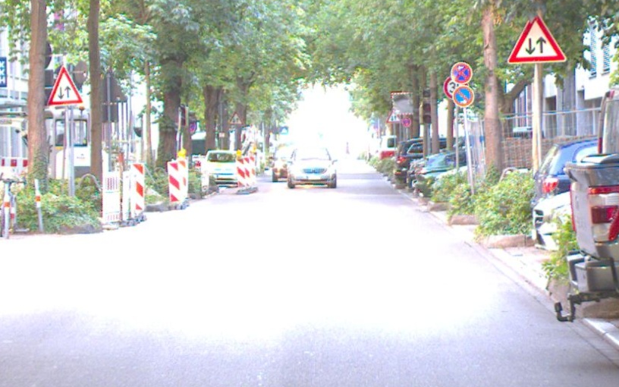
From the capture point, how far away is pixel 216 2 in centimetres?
7245

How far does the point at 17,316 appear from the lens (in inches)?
908

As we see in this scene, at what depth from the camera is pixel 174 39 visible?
239ft

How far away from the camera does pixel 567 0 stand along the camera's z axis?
1500 inches

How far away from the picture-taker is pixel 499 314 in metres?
22.8

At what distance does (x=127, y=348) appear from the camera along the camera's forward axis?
19.1m

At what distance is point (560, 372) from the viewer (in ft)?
56.8
